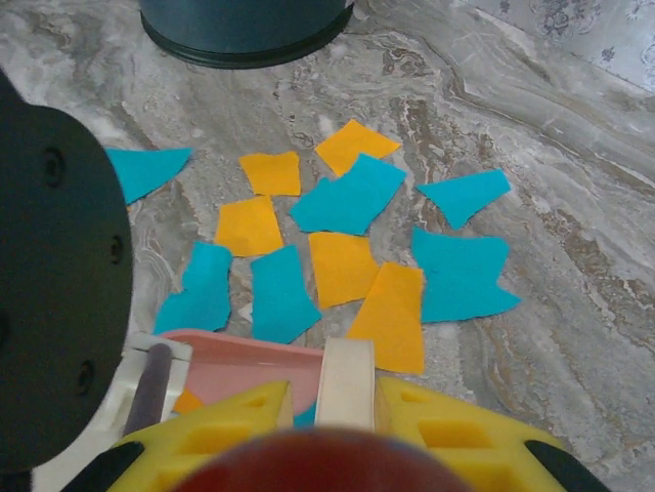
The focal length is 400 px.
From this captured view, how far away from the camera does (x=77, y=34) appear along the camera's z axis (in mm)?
421

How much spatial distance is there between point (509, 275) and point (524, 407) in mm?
89

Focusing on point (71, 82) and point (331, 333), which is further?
point (71, 82)

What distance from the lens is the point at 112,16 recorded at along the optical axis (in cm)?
43.7

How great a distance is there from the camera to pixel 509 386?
24.5cm

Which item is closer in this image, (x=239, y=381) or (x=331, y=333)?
(x=239, y=381)

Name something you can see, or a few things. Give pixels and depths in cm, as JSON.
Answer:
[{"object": "marble table", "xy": [574, 256], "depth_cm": 29.1}, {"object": "white brush handle", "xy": [346, 374], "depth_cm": 9.2}]

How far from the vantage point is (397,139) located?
1.137 ft

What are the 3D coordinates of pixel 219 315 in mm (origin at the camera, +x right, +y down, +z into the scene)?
(-73, 46, 266)

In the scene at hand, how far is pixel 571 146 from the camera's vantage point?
344 millimetres

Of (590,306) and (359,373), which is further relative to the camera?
(590,306)

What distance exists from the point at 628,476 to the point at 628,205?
0.648 feet

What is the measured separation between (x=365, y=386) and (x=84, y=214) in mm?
65

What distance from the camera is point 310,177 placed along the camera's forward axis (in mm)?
326

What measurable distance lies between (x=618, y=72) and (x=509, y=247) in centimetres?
24.7

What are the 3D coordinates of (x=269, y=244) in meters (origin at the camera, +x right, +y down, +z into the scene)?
(-0.043, -0.001, 0.294)

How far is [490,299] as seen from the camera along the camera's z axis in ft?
0.894

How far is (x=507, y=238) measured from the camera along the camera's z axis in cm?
29.8
